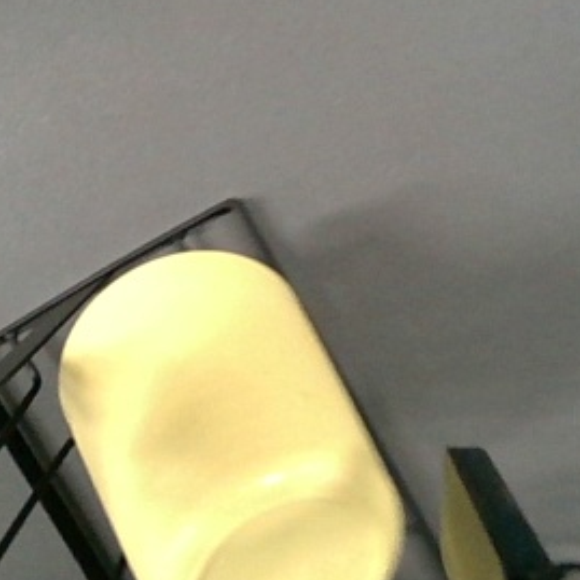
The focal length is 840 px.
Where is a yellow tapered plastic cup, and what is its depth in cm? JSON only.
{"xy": [221, 494], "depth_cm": 17.5}
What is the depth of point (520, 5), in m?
0.299
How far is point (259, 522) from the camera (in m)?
0.173
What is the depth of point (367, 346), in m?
0.323
